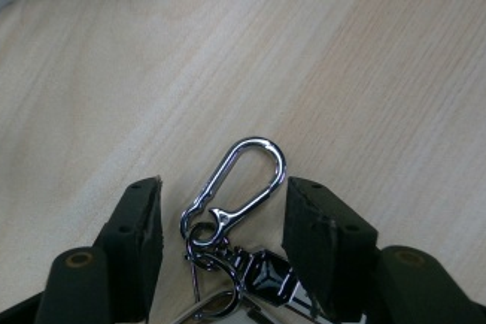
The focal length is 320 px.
the carabiner clip measured width (inches): 0.7
lens-to-carabiner clip distance (inches): 4.5
